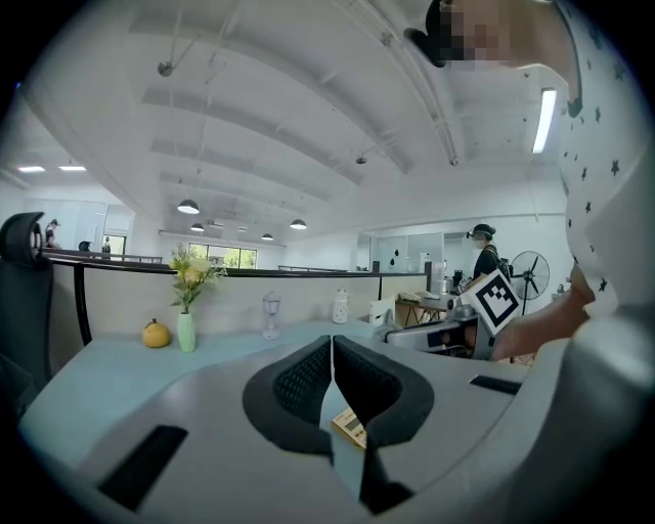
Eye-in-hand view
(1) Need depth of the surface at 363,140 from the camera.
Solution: 270 centimeters
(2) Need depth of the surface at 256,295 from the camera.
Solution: 63 centimeters
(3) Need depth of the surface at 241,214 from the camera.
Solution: 522 centimeters
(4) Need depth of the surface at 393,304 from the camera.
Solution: 119 centimeters
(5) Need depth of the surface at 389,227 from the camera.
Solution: 394 centimeters
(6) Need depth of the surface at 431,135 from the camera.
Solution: 214 centimeters
